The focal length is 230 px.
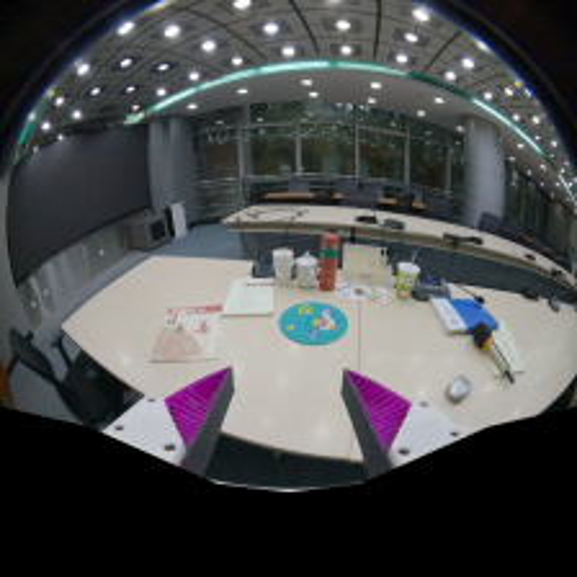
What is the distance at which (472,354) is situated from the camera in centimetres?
51.9

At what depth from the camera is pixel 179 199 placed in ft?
14.61

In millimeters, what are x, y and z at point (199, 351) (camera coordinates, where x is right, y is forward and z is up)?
(-260, 603, -186)

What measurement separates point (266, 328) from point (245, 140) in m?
5.40

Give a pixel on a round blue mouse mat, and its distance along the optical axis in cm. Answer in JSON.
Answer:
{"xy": [312, 323], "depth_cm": 71.6}

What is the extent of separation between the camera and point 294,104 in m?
3.99

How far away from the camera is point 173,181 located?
13.553 ft

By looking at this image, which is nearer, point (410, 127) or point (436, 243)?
point (436, 243)

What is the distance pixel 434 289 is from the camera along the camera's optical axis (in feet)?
2.64

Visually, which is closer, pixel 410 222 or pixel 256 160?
pixel 410 222

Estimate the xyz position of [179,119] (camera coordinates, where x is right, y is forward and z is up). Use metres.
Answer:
(-2.553, 3.605, 3.901)

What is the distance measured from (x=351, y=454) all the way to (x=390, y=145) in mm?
5958

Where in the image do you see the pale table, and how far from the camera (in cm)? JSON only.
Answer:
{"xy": [284, 374], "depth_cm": 54.0}

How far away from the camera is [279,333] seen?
67.9 cm

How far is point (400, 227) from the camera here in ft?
5.75

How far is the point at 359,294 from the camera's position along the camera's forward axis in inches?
33.99

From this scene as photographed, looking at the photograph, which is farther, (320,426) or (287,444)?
(320,426)

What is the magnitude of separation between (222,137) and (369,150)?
359.6cm

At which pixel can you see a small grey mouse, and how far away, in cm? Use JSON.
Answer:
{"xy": [459, 390], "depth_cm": 39.3}

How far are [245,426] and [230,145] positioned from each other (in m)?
5.76
